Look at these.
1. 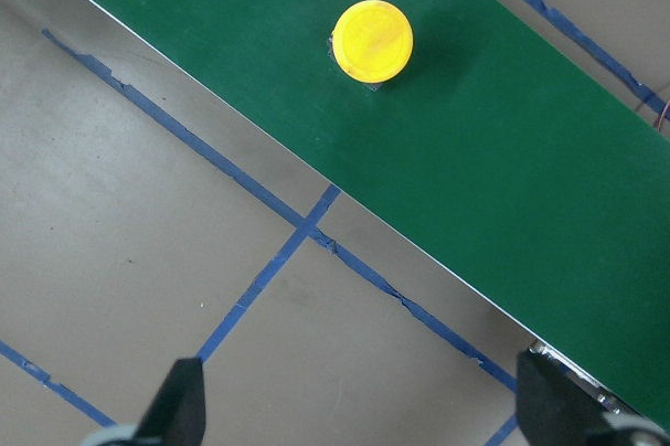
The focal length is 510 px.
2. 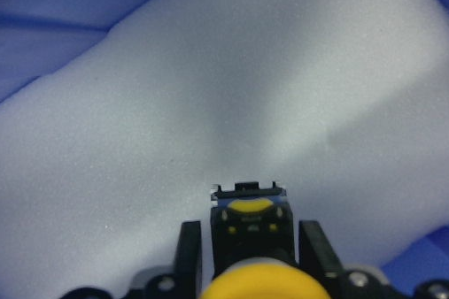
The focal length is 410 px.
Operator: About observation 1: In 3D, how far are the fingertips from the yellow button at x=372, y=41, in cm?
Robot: Roughly 17.9 cm
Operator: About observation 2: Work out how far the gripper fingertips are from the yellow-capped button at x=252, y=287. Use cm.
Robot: Roughly 5.0 cm
